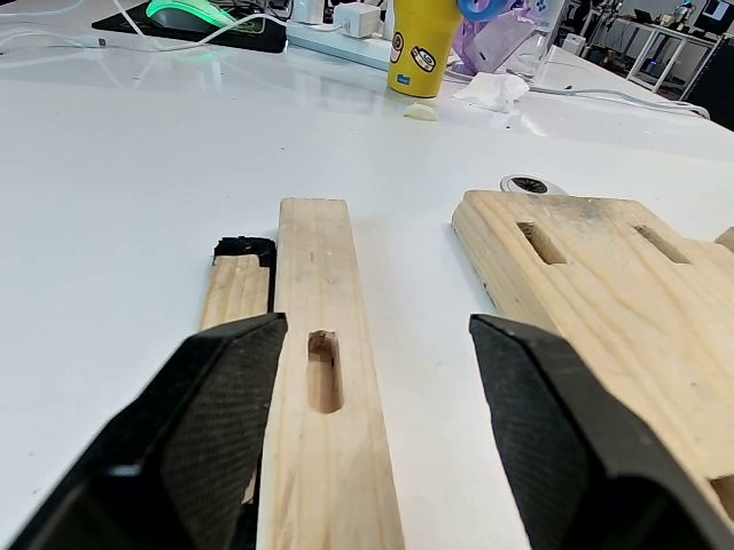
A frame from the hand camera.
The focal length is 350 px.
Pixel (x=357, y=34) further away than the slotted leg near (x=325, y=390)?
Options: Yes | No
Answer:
Yes
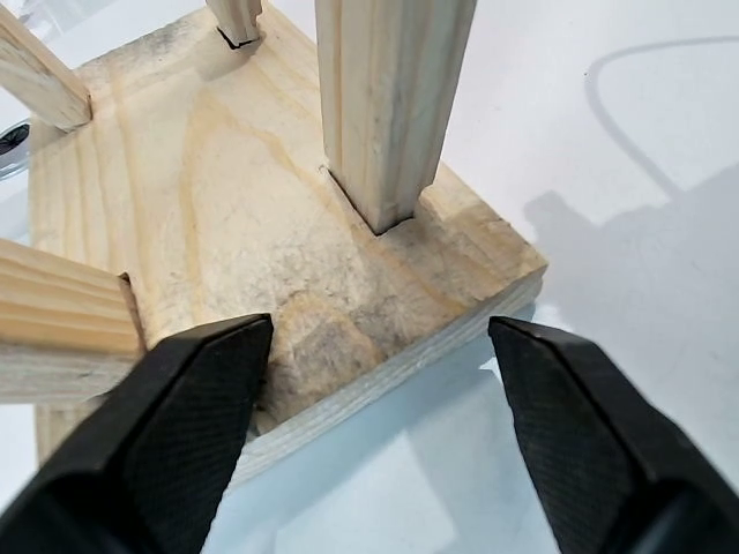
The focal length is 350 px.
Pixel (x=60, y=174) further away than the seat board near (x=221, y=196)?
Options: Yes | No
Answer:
Yes
